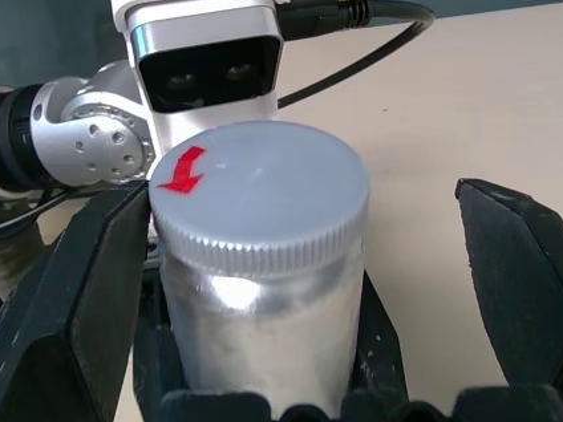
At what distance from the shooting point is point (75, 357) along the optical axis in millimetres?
77

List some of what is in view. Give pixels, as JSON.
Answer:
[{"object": "grey cap", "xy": [259, 197]}]

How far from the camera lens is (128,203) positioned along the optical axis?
0.360ft

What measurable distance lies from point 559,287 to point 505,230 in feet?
0.069

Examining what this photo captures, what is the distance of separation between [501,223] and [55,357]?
84 millimetres

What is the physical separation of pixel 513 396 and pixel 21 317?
0.068m

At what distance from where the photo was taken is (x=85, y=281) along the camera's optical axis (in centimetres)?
8.4

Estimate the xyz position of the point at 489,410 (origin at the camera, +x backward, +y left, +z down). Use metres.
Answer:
(-0.063, -0.024, 0.023)

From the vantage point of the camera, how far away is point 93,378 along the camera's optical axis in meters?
0.083

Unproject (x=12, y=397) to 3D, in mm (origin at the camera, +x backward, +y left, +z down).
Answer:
(-68, 35, 24)

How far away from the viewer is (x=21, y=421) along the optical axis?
0.231ft

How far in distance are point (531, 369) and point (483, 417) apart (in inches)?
1.47

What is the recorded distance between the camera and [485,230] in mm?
113

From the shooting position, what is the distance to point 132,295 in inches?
4.29

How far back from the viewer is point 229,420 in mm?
63
